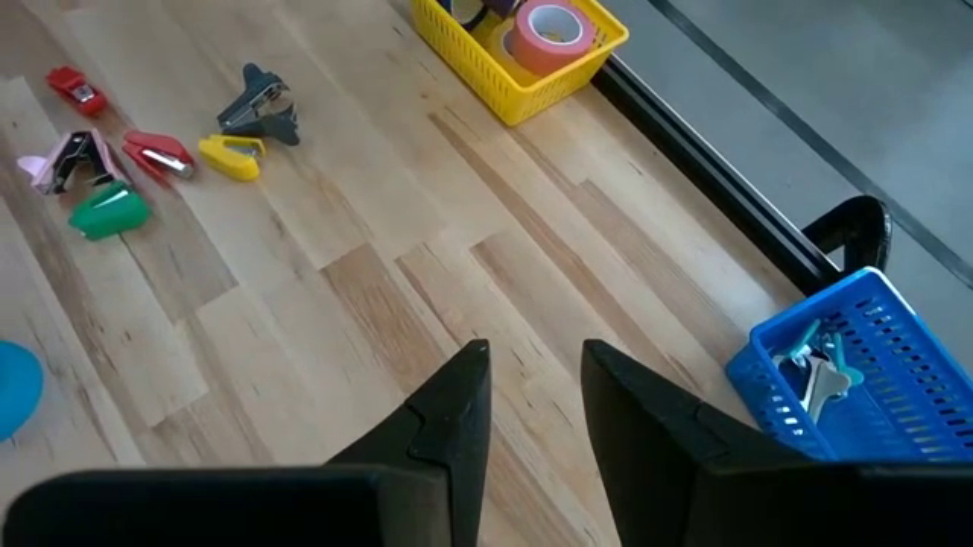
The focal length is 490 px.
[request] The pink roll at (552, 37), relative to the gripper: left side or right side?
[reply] right
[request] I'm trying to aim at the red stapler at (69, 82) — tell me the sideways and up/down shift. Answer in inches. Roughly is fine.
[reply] left: 12; up: 2
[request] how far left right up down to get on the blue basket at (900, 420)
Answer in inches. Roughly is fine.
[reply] right: 10; down: 6
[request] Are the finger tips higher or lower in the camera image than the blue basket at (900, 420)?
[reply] higher
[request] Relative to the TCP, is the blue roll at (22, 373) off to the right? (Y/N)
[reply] N
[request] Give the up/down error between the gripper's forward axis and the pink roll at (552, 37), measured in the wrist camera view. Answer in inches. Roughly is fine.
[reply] up: 4
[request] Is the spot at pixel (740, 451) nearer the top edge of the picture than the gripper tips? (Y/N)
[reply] N
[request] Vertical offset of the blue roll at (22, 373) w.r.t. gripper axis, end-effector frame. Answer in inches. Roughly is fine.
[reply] down: 3
